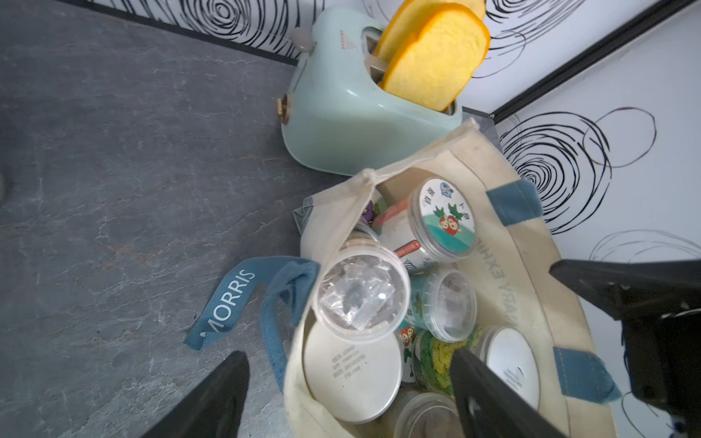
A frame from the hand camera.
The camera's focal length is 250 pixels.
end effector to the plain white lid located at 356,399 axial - 5 cm.
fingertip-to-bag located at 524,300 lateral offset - Right 19 cm.
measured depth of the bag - 26 cm.
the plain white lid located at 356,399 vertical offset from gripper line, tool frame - Down 11 cm.
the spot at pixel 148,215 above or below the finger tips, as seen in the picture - Above.
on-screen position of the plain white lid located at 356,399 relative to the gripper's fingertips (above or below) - Below.
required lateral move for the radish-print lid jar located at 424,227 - Right.
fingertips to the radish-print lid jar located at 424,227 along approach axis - 14 cm.
